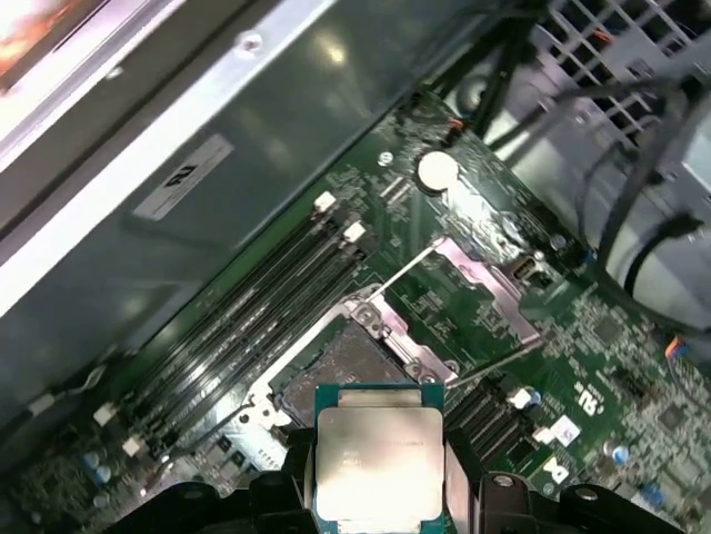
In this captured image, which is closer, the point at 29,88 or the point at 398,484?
the point at 398,484

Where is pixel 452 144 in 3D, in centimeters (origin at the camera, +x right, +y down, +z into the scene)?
(5.2, -6.7, 23.2)

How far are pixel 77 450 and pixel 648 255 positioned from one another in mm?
319

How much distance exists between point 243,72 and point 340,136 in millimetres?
131

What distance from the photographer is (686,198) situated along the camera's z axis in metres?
0.164

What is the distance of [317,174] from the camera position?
0.224 metres

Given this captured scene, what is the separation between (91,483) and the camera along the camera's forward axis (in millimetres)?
224

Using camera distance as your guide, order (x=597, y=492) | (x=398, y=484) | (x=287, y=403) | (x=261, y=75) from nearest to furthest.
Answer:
(x=261, y=75) → (x=597, y=492) → (x=398, y=484) → (x=287, y=403)

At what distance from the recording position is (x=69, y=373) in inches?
7.20

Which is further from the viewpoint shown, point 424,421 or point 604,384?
point 604,384

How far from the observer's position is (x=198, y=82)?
8.0 cm

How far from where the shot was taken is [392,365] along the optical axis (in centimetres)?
22.5

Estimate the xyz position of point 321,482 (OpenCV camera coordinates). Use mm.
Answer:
(-11, 71, 147)

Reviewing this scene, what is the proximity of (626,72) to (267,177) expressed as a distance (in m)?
0.179

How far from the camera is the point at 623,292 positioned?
0.747ft

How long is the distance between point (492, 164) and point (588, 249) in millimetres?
65

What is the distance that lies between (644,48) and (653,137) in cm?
5.8

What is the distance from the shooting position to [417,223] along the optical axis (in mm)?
231

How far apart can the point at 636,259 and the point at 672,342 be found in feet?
0.157

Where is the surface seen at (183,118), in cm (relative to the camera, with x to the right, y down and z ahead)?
(-3.1, -2.8, 8.0)

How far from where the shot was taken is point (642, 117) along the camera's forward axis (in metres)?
0.222

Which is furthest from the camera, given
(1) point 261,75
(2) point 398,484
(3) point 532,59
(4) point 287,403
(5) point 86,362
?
(3) point 532,59

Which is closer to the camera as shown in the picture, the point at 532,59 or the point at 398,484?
the point at 398,484
